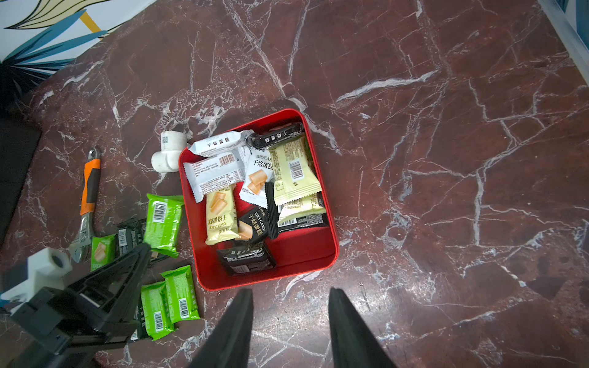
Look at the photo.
The red box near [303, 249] — how far ahead of the fingertips along the approach axis? A rough figure will do.
=> 158 mm
nearest to the jaws — the white packet near [258, 171] or the green packet near [181, 294]?
=> The white packet
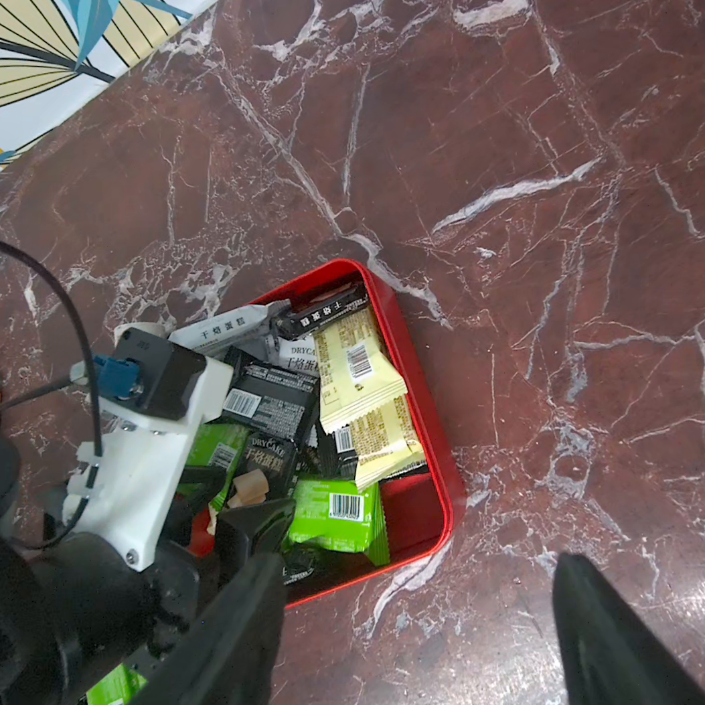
The black barcode packet near [272, 400] — how far ahead of the fingertips along the approach axis? A rough figure will do.
=> 191 mm
